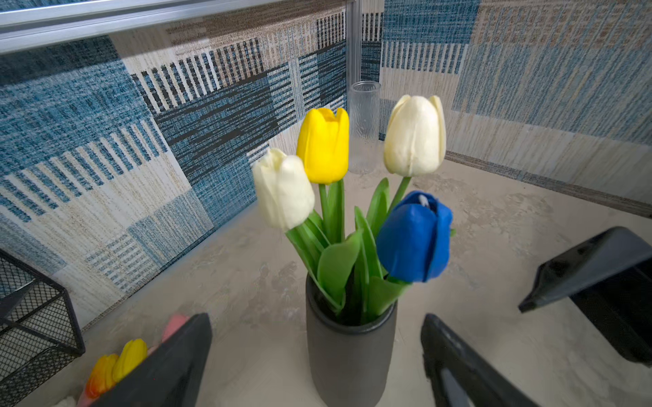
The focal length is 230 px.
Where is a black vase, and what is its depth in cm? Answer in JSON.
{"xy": [349, 352], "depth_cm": 16.4}
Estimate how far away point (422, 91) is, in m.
0.63
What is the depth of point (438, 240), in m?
0.09
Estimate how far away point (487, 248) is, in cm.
41.9
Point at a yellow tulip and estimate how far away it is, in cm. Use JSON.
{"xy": [322, 149], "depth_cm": 13.5}
